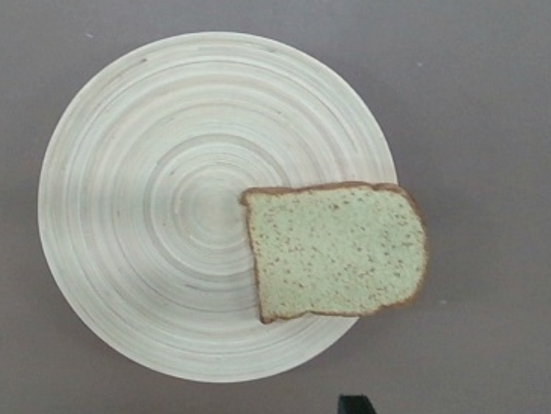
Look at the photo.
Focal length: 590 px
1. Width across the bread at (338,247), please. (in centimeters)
14.0 centimeters
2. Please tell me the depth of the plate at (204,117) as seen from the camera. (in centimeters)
49.5 centimeters
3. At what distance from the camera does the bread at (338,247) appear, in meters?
0.477 meters
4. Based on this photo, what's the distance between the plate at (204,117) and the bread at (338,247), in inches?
6.1 inches
